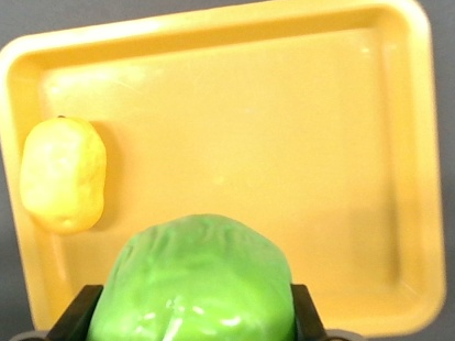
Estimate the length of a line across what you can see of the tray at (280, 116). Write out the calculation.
True size ≈ 32.1 cm
Opposite edges: (9, 188), (437, 157)
Apparent size = sqrt((437 - 9)^2 + (188 - 157)^2) = 429 px
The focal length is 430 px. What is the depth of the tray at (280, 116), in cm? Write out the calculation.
Depth = focal length * true size / apparent size = 430 * 32.1 / 429 = 32.2 cm
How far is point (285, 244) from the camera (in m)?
0.355
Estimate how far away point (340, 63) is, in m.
0.333
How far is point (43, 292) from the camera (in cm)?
33.7
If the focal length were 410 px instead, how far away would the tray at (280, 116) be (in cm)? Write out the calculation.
Depth = focal length * true size / apparent size = 410 * 32.1 / 429 = 30.7 cm
